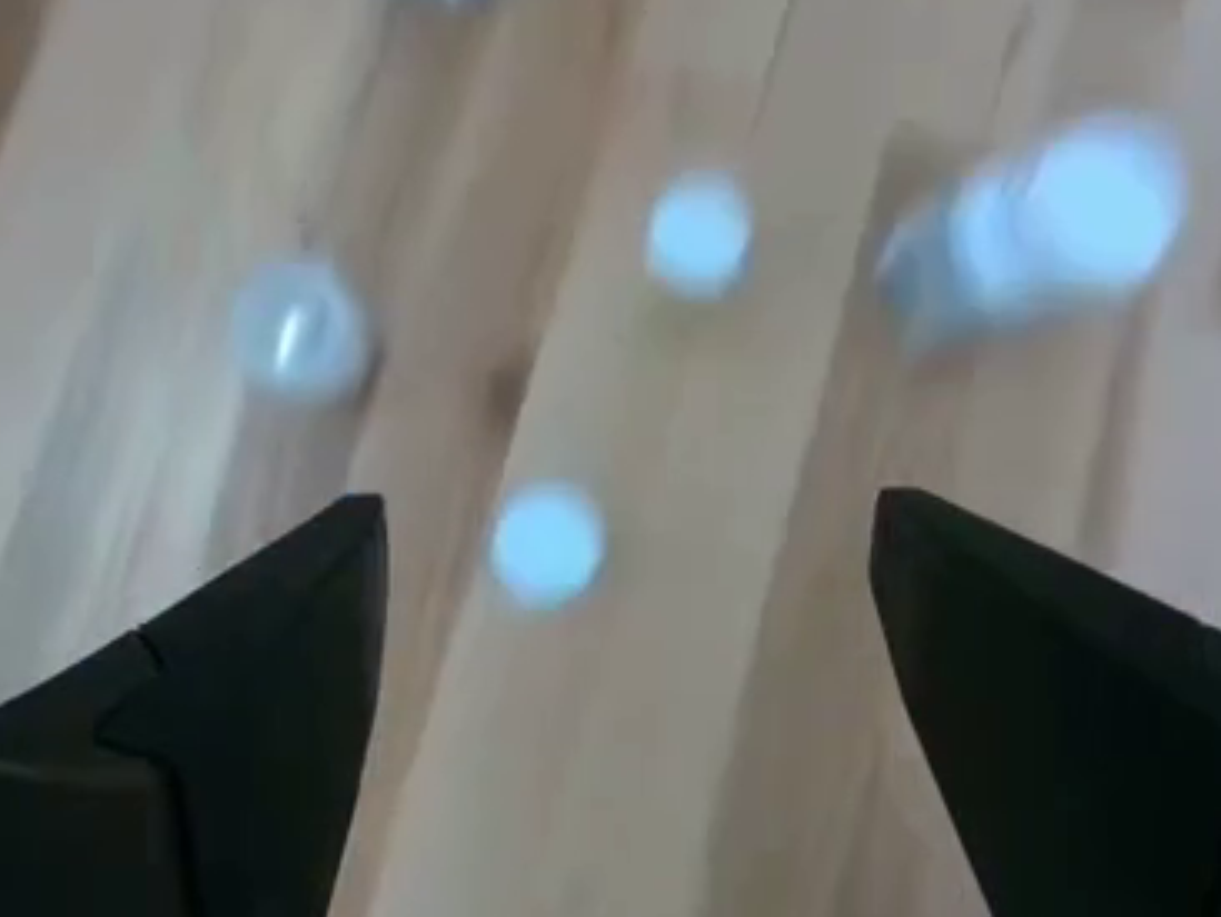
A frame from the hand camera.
Measured across, the tiny bottle at (545, 545) comes to 3 centimeters.
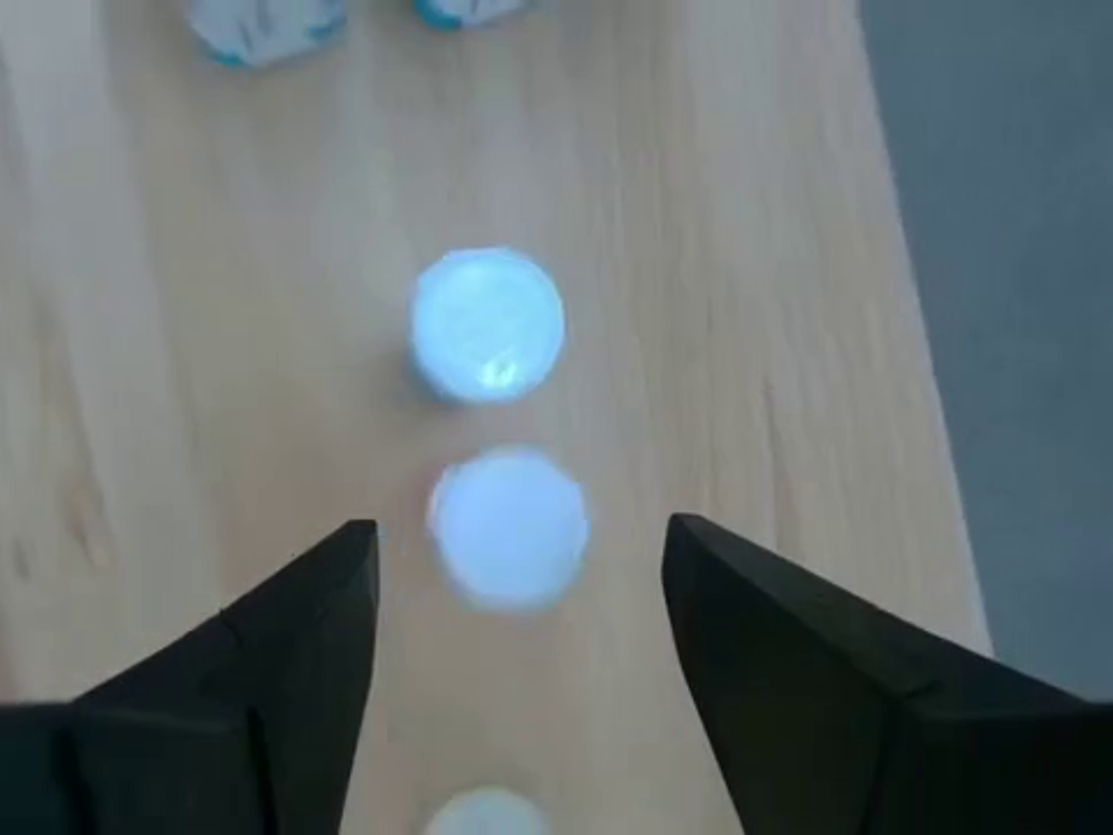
Measured across, the white-capped small bottle at (508, 532) comes to 3 centimeters.
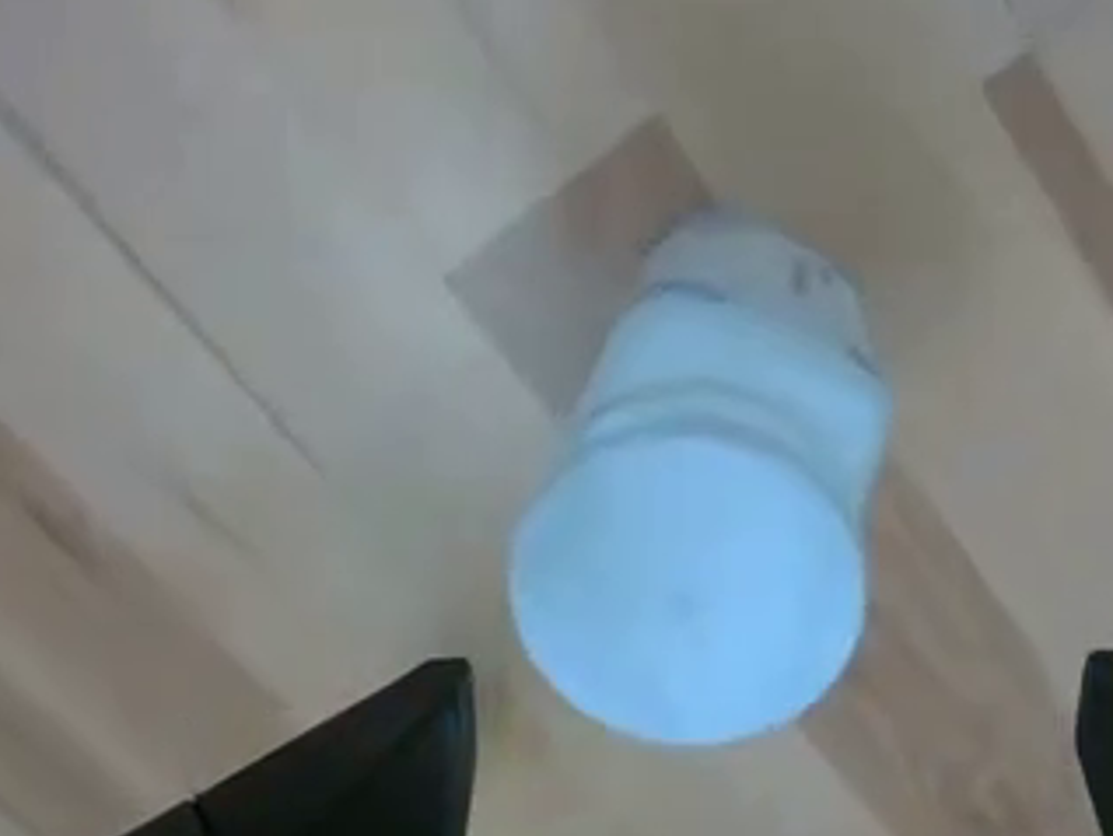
Measured across, the cap at (687, 585) comes to 4 centimeters.
